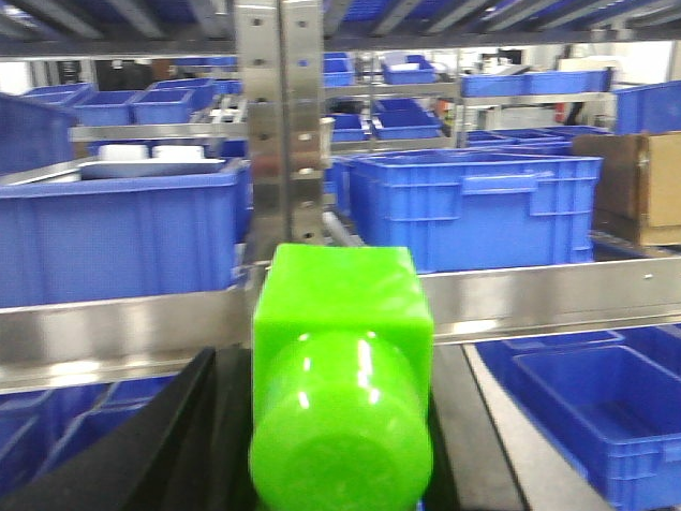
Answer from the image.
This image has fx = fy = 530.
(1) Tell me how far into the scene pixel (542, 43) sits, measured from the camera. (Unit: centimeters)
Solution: 120 centimeters
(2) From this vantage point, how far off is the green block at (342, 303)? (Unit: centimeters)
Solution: 9 centimeters
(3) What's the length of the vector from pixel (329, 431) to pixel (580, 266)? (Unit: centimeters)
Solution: 78 centimeters
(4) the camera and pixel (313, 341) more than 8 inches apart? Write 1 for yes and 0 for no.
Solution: 0
